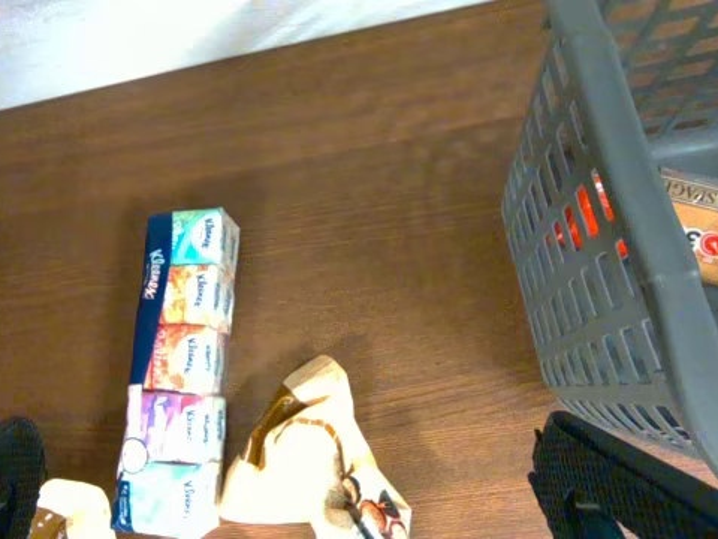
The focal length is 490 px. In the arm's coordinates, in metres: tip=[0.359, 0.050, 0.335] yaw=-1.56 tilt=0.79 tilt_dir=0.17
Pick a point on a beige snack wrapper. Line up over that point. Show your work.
Beige snack wrapper: pixel (305, 478)
Spot straight below the gripper: (361, 433)
Offset right in the picture ≈ -0.043 m
Offset up in the picture ≈ -0.035 m
Picture right, in the arm's axes = (cos(yaw), sin(yaw)) = (cos(-1.56), sin(-1.56)) = (0.011, -1.000)
Picture up, in the arm's axes = (-sin(yaw), cos(yaw)) = (1.000, 0.011)
Move = offset right × picture right + offset up × picture up = -0.043 × (0.011, -1.000) + (-0.035) × (1.000, 0.011) = (-0.035, 0.043) m
Target = tip + move = (0.359, 0.050) + (-0.035, 0.043) = (0.324, 0.093) m
Length of the move = √((-0.035)² + 0.043²) = 0.055 m
Lined up before the move (within 0.02 m)? 0.055 ≥ 0.02, so no
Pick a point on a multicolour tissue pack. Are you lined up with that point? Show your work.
Multicolour tissue pack: pixel (172, 448)
Spot straight below the gripper: (361, 433)
Offset right in the picture ≈ -0.145 m
Offset up in the picture ≈ -0.013 m
Picture right, in the arm's axes = (cos(yaw), sin(yaw)) = (cos(-1.56), sin(-1.56)) = (0.011, -1.000)
Picture up, in the arm's axes = (-sin(yaw), cos(yaw)) = (1.000, 0.011)
Move = offset right × picture right + offset up × picture up = -0.145 × (0.011, -1.000) + (-0.013) × (1.000, 0.011) = (-0.015, 0.145) m
Target = tip + move = (0.359, 0.050) + (-0.015, 0.145) = (0.344, 0.195) m
Length of the move = √((-0.015)² + 0.145²) = 0.146 m
Lined up (within 0.02 m)? 0.146 ≥ 0.02, so no
